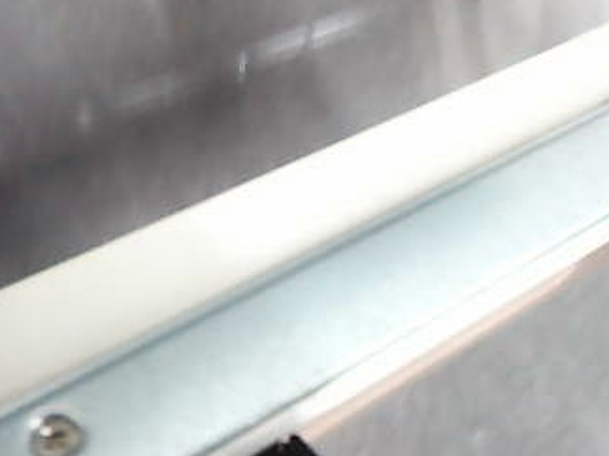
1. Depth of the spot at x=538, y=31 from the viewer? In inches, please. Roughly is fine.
8 inches
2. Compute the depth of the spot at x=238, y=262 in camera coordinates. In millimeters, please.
136 millimeters
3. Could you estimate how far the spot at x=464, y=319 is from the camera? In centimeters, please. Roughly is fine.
13 centimeters
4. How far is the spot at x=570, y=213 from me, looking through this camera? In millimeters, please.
146 millimeters
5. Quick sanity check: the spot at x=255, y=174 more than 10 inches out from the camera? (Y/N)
N
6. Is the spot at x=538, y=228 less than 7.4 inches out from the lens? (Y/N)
Y
